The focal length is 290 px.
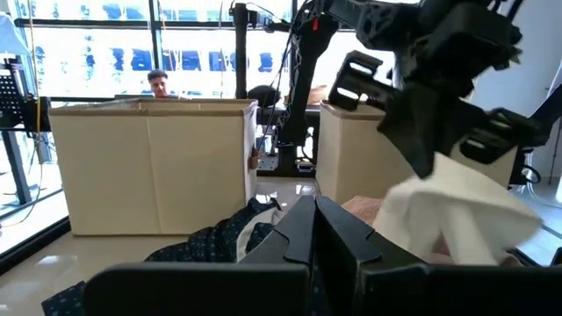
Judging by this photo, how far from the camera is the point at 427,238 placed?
207 mm

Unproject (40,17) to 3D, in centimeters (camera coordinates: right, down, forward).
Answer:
(-250.0, -148.1, 290.2)

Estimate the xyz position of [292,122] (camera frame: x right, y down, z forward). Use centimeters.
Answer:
(2.4, -9.6, 71.7)

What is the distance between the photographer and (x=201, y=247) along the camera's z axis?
37.9cm

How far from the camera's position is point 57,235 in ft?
1.533

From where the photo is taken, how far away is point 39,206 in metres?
2.440

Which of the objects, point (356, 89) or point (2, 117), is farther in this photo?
point (2, 117)

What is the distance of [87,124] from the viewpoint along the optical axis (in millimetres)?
418

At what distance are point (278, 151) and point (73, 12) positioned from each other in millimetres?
3376

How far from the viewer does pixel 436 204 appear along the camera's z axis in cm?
20.4

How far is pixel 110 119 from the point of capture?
0.418m

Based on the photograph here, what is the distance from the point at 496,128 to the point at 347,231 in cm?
27.5

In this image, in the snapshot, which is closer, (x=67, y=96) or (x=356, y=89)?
(x=356, y=89)

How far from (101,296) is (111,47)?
3.669 m

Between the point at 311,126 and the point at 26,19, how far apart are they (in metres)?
3.647

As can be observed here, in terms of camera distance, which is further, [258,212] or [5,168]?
[5,168]

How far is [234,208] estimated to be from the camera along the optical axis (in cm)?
46.8
